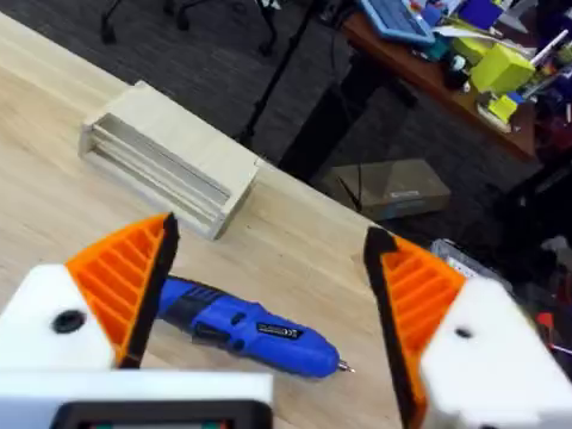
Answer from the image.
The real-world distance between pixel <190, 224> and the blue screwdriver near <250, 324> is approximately 14 centimeters.
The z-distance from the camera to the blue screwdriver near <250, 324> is 42 centimeters.
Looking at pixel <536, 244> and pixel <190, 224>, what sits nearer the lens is pixel <190, 224>.
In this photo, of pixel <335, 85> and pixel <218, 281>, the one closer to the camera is pixel <218, 281>.
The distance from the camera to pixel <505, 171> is 287 centimeters.
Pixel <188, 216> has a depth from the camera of 49 centimeters.
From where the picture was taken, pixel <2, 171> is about 43 centimeters away.
